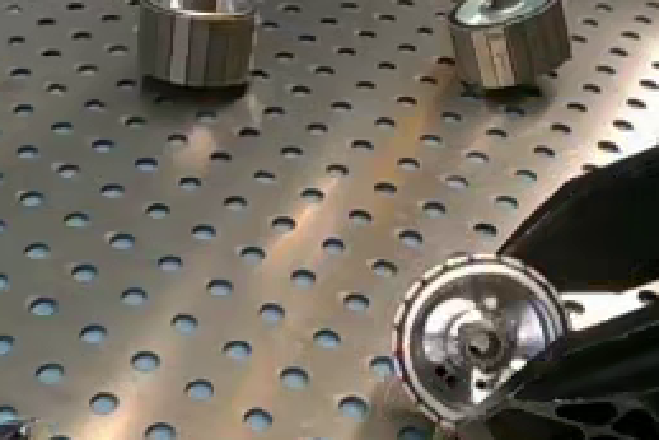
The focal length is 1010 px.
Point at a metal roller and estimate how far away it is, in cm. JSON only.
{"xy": [197, 31], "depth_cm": 29.5}
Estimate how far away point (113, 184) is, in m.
0.275
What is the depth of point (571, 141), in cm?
30.6
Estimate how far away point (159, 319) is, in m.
0.237
